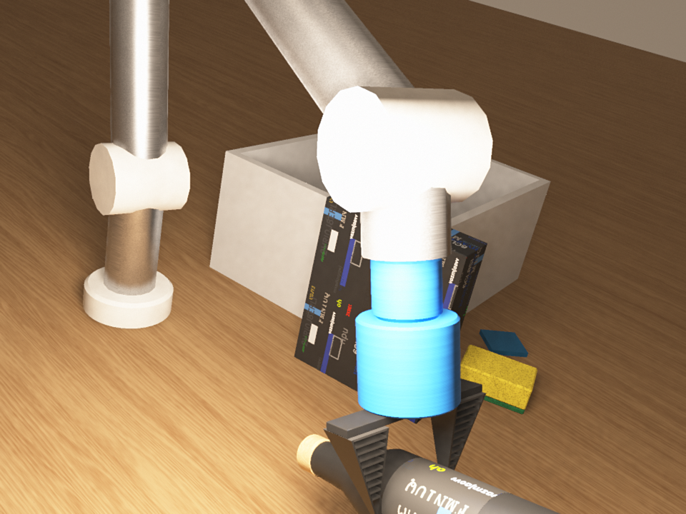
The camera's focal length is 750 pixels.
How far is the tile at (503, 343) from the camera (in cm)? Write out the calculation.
Physical size: about 5.5 cm
Endpoints: (483, 341), (523, 345)
Size in pixels = sqrt((523 - 483)^2 + (345 - 341)^2) = 40 px
Distance = focal length * physical size / size in pixels = 750 * 5.5 / 40 = 103.1 cm
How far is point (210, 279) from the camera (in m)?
1.010
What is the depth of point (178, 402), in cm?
76.5
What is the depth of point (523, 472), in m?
0.774
